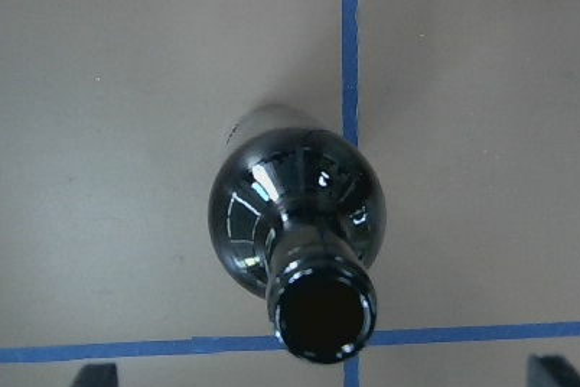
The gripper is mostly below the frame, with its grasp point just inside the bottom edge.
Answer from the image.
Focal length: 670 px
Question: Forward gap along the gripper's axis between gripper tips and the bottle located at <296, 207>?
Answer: 3.1 in from the fingertips.

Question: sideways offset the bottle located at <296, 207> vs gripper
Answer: 0.1 in left, roughly.

